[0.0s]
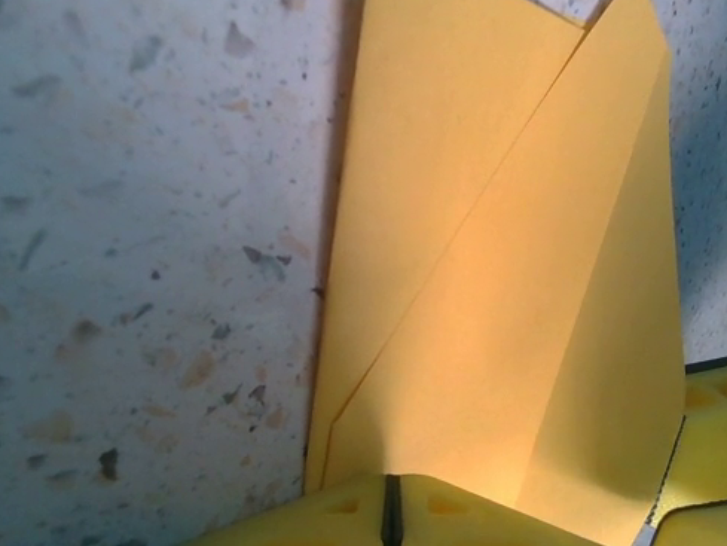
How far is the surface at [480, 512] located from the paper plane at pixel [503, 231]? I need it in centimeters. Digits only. 4.3
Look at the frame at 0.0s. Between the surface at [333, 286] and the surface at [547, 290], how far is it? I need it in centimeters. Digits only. 5.0
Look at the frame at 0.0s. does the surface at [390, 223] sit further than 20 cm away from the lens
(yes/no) No
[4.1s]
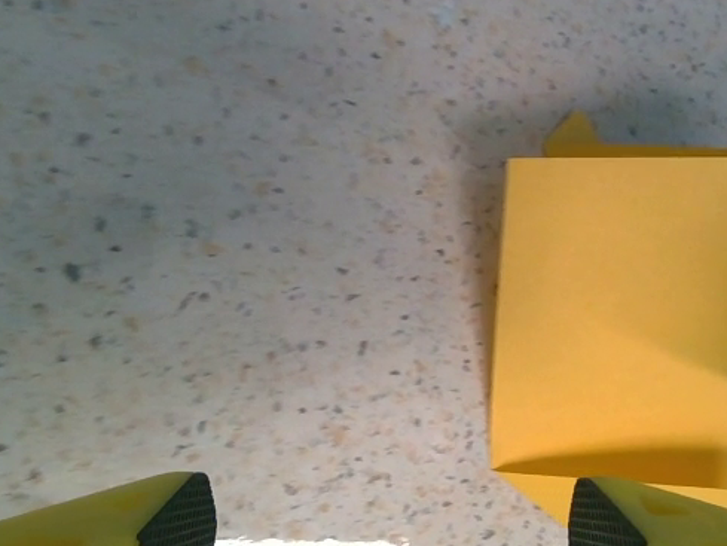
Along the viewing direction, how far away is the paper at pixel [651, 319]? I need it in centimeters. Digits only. 16.4
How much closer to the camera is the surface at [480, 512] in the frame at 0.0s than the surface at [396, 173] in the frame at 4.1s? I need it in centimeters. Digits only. 8.7
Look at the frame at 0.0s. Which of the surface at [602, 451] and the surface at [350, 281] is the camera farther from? surface at [602, 451]
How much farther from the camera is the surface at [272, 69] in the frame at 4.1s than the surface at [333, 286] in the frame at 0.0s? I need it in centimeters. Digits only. 7.2
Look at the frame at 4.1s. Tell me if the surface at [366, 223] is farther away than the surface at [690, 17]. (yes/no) No
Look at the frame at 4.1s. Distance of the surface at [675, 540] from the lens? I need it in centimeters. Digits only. 6.6
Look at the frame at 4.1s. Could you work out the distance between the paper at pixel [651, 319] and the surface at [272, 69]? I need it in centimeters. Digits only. 12.5
